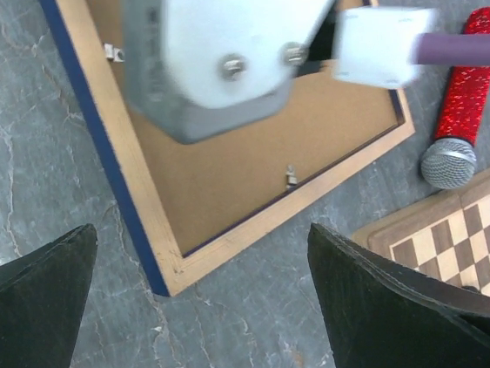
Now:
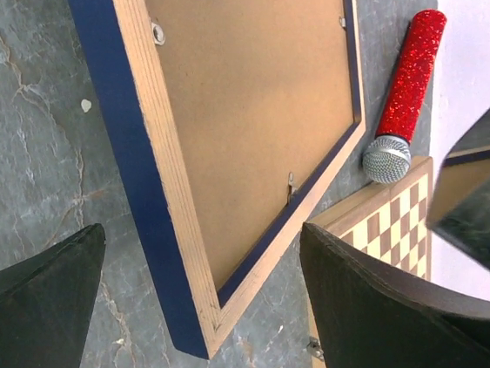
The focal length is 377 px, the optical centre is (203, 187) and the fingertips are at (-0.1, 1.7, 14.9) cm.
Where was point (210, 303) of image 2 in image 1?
[169, 250]
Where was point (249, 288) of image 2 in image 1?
[220, 250]
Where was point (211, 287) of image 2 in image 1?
[170, 236]
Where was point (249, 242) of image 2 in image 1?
[231, 218]
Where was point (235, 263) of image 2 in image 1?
[213, 233]
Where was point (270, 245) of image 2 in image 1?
[251, 218]
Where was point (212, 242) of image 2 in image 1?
[184, 211]
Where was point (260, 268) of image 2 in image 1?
[236, 236]
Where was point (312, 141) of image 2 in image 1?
[322, 139]
